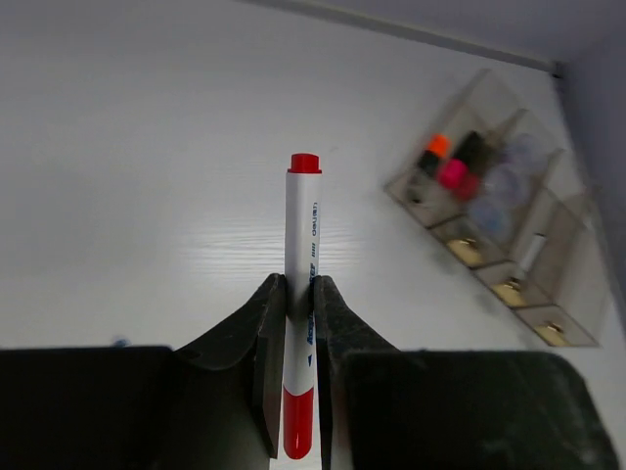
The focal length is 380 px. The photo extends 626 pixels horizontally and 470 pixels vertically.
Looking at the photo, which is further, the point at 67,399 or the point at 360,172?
the point at 360,172

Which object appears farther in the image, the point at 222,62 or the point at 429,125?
the point at 429,125

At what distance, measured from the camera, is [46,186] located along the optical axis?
339 mm

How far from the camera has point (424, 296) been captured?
460 mm

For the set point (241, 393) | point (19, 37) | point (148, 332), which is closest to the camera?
point (241, 393)

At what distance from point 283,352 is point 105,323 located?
26.3cm

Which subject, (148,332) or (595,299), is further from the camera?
(595,299)

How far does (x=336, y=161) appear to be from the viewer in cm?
46.3

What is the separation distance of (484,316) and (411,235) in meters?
0.14

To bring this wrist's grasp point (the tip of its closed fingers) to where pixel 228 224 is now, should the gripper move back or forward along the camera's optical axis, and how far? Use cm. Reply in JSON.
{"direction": "forward", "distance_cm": 24.3}

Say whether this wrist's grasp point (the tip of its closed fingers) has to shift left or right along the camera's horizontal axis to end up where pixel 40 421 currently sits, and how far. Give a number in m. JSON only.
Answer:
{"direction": "left", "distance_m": 0.016}

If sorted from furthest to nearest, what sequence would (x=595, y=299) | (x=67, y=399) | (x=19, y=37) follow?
(x=595, y=299) > (x=19, y=37) > (x=67, y=399)

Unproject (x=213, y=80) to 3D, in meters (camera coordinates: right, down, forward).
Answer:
(-0.115, -0.180, 0.430)

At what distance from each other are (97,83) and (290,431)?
38.5 cm

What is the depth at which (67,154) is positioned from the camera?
1.154 feet

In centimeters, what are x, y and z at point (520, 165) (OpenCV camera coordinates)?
(27.5, -10.0, 50.9)

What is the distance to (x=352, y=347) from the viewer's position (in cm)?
7.9

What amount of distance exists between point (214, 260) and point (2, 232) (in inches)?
6.92

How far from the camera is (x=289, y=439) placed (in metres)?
0.16

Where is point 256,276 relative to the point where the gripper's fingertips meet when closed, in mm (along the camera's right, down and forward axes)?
(-54, 20, 240)

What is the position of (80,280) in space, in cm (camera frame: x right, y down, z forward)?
(-20.4, 3.5, 32.9)

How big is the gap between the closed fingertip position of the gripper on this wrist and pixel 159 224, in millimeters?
262

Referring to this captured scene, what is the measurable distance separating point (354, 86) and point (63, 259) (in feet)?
1.28

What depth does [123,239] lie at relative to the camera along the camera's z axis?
35.1 centimetres

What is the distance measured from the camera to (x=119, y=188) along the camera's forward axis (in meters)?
0.36

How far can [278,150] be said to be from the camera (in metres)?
0.44

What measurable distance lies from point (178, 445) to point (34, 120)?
411 mm
